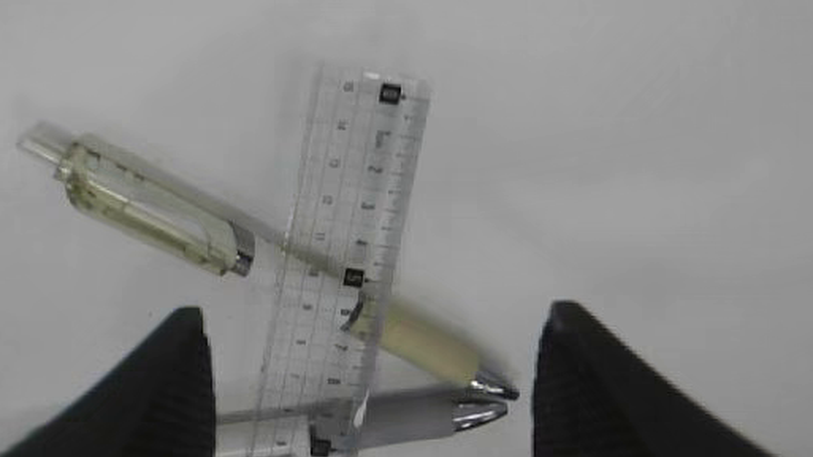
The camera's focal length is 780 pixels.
- Horizontally speaking, is the yellowish pen at (x=145, y=203) between the grey pen at (x=409, y=416) and the left edge of the image?
- yes
- If this photo were mirrored by mistake, on which side of the grey pen at (x=409, y=416) would the yellowish pen at (x=145, y=203) appear, right or left?
- right
